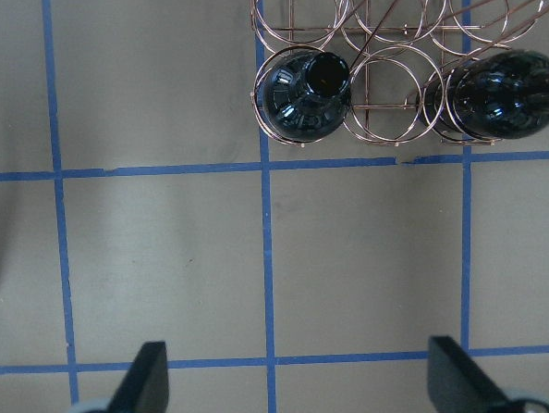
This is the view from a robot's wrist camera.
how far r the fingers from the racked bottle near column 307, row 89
0.145 meters
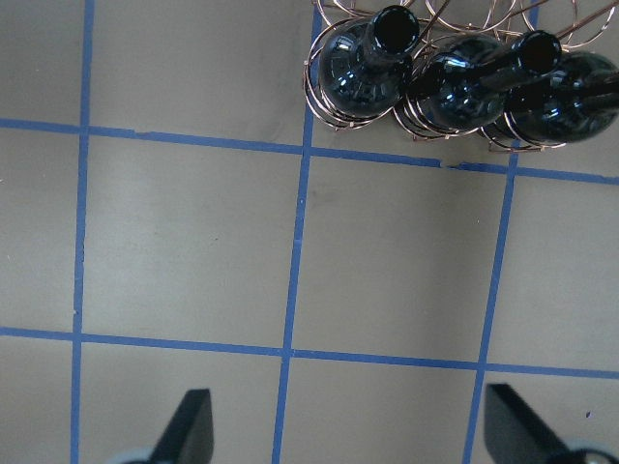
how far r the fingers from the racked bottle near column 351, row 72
0.232 meters
